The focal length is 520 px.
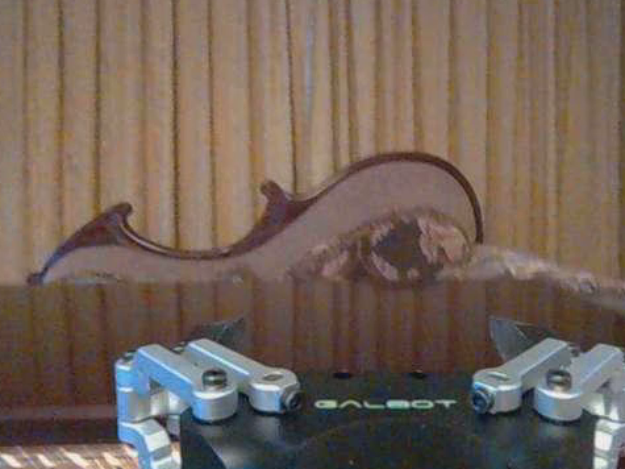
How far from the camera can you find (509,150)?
2.474 meters

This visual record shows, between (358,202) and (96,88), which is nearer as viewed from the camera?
(358,202)

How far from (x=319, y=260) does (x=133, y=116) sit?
1294 millimetres

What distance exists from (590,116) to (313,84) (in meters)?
1.386

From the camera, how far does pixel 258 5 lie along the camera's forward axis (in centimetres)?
239.3

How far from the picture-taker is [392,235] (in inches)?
66.43

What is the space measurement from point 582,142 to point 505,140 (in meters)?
0.392

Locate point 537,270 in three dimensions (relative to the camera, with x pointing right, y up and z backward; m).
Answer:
(0.602, -0.097, -1.346)

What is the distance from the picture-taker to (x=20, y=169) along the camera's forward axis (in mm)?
2478

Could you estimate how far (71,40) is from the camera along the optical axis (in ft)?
7.924

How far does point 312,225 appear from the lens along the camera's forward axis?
75.97 inches

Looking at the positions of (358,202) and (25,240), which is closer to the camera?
(358,202)

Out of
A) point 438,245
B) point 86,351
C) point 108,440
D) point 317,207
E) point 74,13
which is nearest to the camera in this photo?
point 108,440

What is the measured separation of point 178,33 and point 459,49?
135.1 cm

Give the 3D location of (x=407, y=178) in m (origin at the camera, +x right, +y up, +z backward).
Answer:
(0.357, 0.211, -1.911)

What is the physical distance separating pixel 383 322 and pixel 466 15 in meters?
2.280

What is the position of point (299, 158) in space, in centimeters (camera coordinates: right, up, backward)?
(-6.0, 36.3, -245.9)

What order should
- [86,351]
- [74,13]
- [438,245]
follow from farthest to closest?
[74,13]
[438,245]
[86,351]

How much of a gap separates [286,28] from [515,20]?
1.124 metres

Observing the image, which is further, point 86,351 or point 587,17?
point 587,17

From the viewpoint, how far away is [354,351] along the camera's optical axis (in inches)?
19.18

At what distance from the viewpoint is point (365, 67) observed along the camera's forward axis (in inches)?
95.94

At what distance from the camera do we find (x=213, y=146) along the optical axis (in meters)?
2.460
